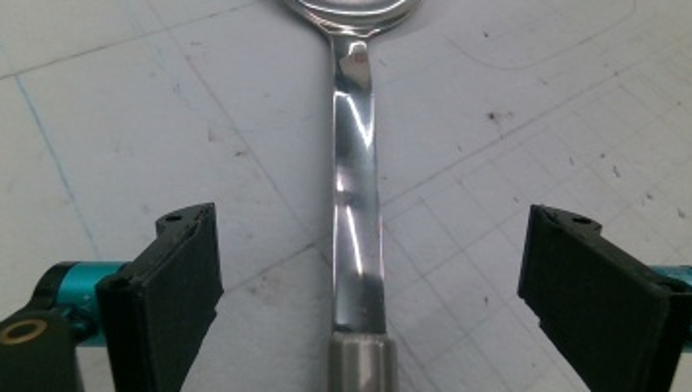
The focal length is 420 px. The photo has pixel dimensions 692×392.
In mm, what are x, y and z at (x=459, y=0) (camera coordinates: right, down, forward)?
(63, -109, 243)

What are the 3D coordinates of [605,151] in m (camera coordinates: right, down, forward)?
(0.119, -0.021, 0.199)

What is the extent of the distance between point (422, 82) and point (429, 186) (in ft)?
0.192

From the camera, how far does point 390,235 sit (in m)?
0.159

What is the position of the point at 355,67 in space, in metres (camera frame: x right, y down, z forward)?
(0.004, -0.059, 0.198)

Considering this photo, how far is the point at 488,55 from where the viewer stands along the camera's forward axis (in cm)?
22.2

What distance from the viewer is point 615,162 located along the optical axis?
19.6 cm

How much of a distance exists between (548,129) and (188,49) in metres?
0.170

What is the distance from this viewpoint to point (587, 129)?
205mm

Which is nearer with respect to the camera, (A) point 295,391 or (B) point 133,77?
(A) point 295,391

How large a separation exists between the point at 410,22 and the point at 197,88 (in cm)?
11.7

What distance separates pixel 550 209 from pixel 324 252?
78mm

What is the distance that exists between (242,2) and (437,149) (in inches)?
4.86

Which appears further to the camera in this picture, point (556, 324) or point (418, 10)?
point (418, 10)

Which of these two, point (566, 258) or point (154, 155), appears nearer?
point (566, 258)

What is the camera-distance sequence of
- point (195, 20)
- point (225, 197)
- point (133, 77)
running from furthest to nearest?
point (195, 20) → point (133, 77) → point (225, 197)

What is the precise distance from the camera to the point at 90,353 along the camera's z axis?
0.103 m

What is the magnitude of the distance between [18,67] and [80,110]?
37 mm

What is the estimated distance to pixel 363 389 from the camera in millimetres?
96

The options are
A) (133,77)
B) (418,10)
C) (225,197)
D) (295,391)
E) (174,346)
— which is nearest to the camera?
(174,346)

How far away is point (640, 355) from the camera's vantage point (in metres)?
0.068

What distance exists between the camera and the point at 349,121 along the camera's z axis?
18.0 centimetres

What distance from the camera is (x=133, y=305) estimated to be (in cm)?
6.4
